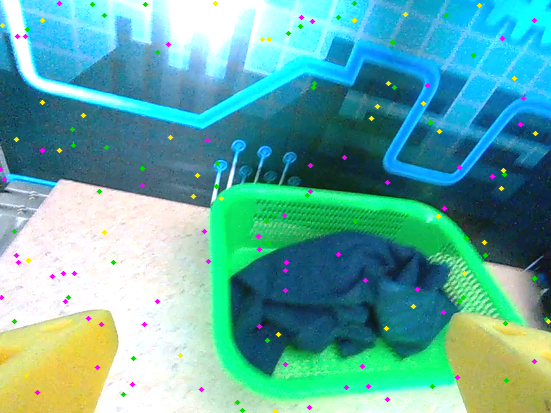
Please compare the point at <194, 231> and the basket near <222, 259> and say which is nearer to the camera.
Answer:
the basket near <222, 259>
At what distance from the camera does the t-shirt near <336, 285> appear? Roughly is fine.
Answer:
403 mm
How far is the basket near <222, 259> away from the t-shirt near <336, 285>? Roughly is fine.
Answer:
143 mm
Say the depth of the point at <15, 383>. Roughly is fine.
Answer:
60 mm
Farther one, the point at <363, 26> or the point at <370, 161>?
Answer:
the point at <370, 161>
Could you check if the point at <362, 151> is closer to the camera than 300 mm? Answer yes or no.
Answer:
no
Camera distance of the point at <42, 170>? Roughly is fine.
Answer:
485 mm
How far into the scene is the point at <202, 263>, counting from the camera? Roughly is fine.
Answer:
454 mm
